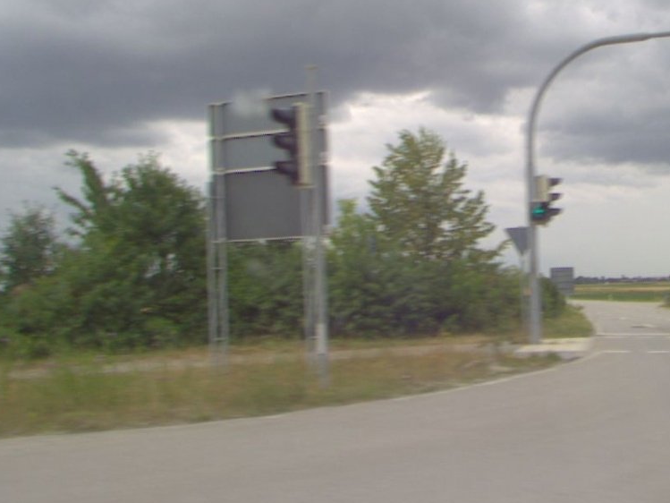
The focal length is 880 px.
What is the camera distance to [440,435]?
7.75 meters

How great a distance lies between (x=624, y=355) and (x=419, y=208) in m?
10.2

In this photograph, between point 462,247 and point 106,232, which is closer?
point 106,232

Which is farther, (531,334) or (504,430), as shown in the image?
(531,334)

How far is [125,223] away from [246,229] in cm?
909

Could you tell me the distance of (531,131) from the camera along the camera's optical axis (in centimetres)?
1761

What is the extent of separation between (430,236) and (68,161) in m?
9.37

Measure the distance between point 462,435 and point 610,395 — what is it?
2766 millimetres

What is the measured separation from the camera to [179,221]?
856 inches

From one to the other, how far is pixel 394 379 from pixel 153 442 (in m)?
4.23

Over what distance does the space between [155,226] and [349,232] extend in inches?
179

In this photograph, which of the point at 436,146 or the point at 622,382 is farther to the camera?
the point at 436,146

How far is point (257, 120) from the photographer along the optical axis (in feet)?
43.9

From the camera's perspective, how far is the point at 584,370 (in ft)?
40.5

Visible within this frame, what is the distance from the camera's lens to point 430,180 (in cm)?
2436

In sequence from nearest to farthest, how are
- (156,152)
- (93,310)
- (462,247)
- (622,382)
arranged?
(622,382) → (93,310) → (156,152) → (462,247)

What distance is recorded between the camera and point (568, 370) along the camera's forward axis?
489 inches

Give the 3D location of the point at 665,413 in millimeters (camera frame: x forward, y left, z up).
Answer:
(8189, -3224, -1521)

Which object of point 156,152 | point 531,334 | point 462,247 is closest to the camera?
point 531,334

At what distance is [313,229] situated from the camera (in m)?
12.7

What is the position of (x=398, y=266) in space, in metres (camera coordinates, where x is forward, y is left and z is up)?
(22.57, -1.67, -0.37)

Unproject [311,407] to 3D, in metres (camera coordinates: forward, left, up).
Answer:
(9.59, 0.23, -1.63)

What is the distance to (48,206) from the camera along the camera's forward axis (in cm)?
2170
